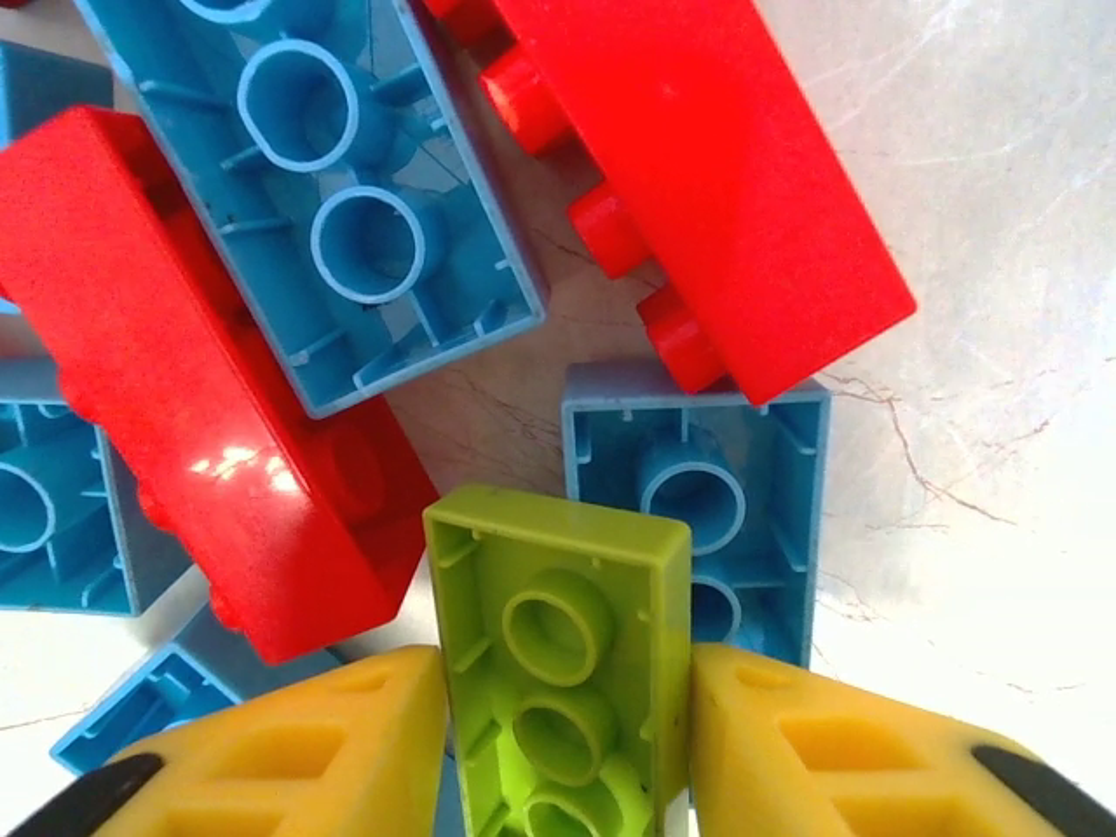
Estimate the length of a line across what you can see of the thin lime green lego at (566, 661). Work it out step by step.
Physical size ~ 3.1 cm
Edge pixels: (445, 661), (689, 661)
Size in the image = 689 - 445 = 244 px
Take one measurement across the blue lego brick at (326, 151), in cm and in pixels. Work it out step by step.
Physical size ~ 3.1 cm
Edge pixels: (204, 221), (453, 80)
Size in the image = sqrt((453 - 204)**2 + (221 - 80)**2) = 286 px
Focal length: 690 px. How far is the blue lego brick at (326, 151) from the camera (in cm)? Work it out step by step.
Depth = focal length * physical size / size in the image = 690 * 3.1 / 286 = 7.5 cm
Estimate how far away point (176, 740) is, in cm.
6.6
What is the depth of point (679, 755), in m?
0.084
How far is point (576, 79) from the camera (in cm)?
6.3
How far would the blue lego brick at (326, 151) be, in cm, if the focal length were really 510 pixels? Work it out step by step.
Depth = focal length * physical size / size in the image = 510 * 3.1 / 286 = 5.5 cm
